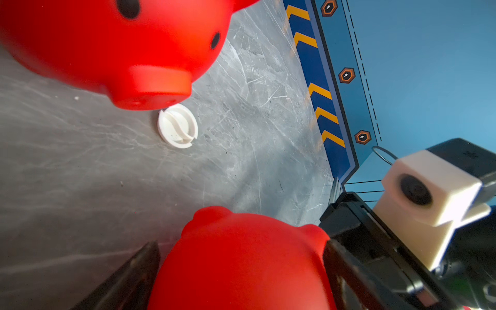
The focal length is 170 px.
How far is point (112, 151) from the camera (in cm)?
11.0
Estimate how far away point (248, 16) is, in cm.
30.3
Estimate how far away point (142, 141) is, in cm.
12.5
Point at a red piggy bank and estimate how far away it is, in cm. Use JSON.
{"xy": [247, 262], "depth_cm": 7.4}
